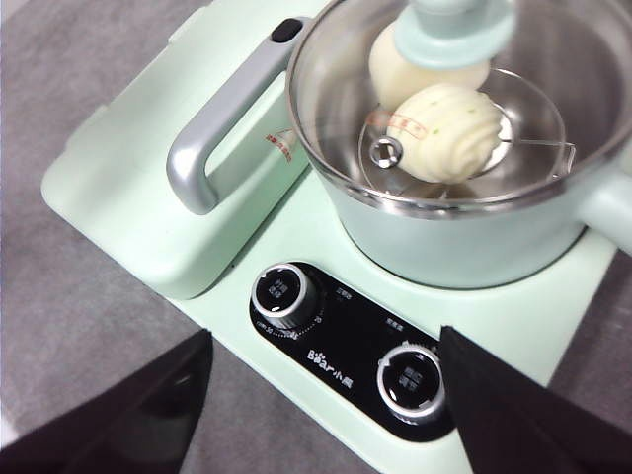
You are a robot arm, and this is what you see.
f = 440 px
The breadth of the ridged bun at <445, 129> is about 2.2 inches.
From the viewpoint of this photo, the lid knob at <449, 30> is 6.9 inches away.
